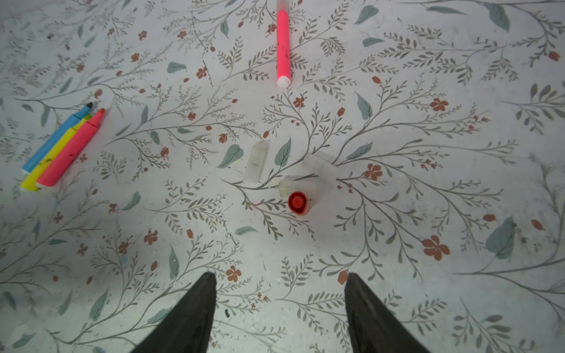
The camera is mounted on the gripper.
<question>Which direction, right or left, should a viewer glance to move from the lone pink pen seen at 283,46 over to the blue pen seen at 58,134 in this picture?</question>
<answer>left</answer>
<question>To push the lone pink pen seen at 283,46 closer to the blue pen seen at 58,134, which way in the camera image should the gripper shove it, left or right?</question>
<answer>left</answer>
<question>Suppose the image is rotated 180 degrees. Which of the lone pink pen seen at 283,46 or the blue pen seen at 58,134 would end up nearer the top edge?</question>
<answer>the blue pen</answer>
